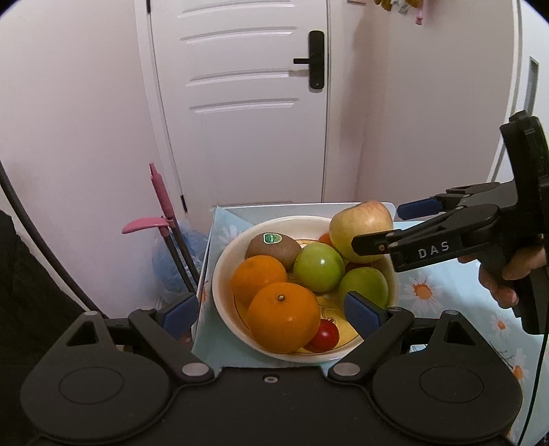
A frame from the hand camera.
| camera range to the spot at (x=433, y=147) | 60.9 centimeters. |
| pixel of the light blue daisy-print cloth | (x=435, y=284) |
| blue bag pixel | (x=163, y=267) |
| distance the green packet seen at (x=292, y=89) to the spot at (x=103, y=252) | No green packet in this image. |
